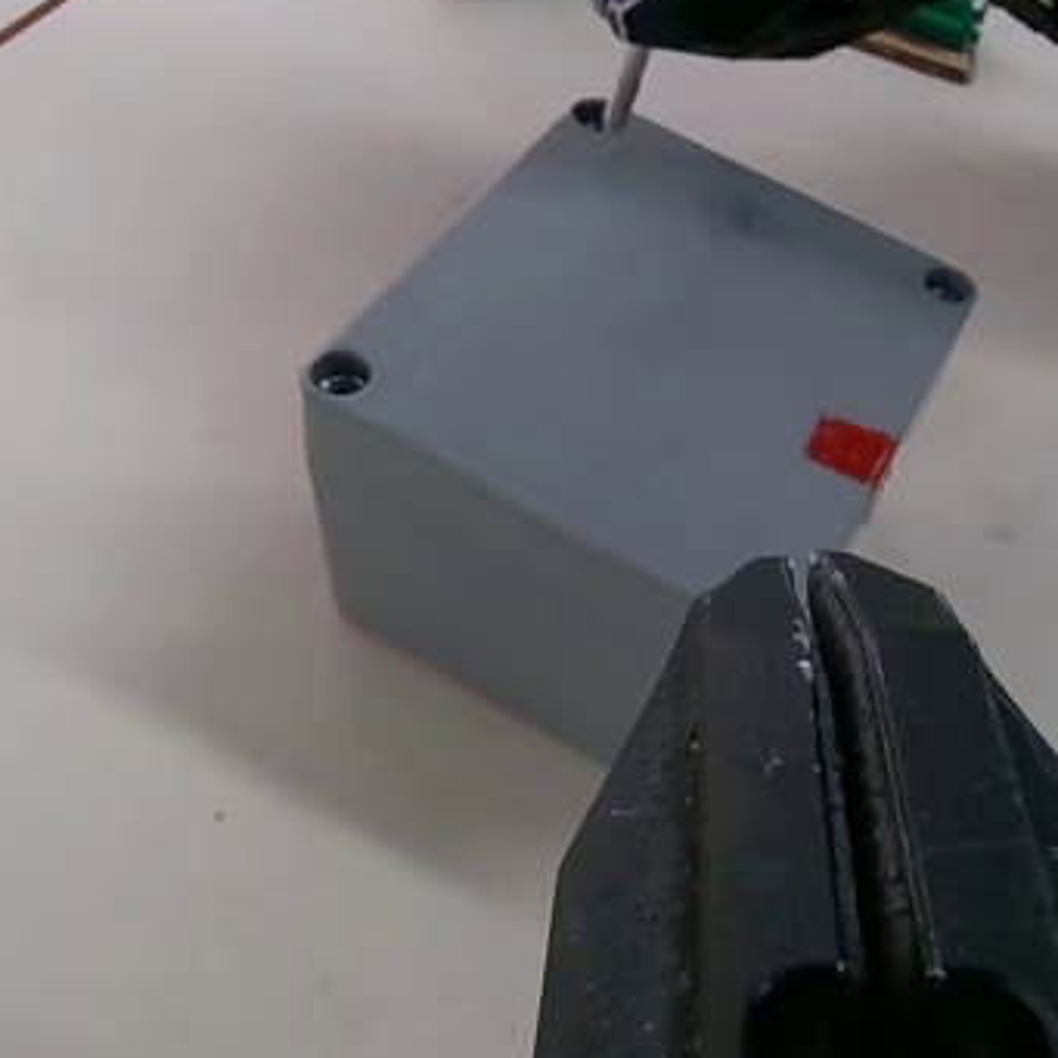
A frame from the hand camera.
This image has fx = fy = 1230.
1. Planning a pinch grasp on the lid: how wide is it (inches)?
Around 2.7 inches
